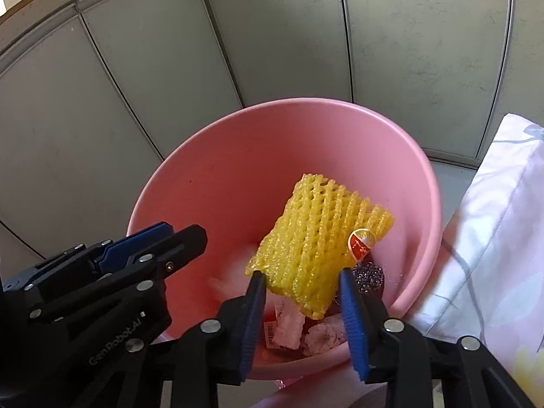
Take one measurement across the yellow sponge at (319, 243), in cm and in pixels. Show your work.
Real size ≈ 4.8 cm
Edges: (280, 217), (352, 266)
Size in the image = √((352 − 280)² + (266 − 217)²) = 87 px
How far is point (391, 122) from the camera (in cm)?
18.0
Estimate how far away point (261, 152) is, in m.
0.258
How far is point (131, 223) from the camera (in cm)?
16.8
